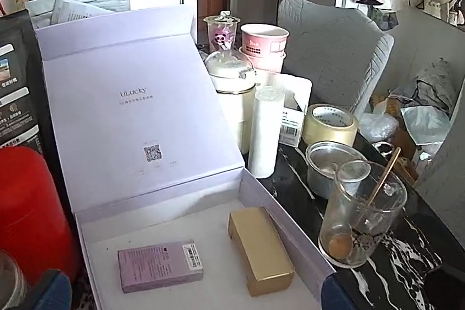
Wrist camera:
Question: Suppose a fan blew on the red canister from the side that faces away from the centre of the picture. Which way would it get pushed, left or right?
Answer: right

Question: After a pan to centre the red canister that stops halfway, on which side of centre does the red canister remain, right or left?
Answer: left

